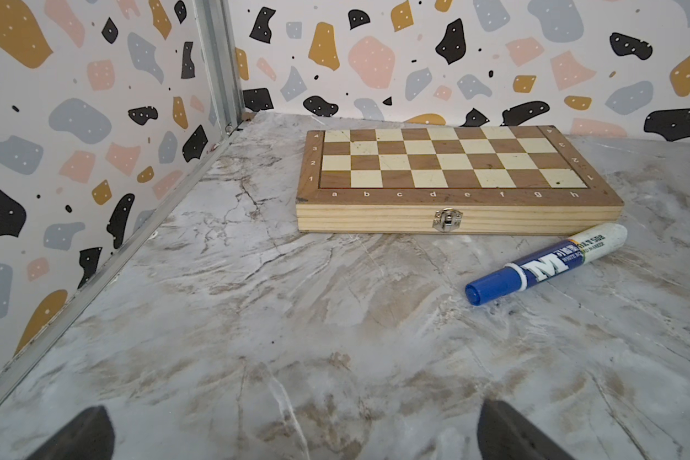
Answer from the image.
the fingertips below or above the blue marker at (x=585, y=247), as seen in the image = Below.
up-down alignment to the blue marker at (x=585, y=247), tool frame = Down by 4.4 cm.
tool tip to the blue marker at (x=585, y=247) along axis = 15.3 cm.
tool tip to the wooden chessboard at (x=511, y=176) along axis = 21.8 cm.
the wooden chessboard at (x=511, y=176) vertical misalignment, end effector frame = Down by 2.1 cm.
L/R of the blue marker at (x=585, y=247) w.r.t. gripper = Right.
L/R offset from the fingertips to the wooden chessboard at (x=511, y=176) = Right by 17.3 cm.
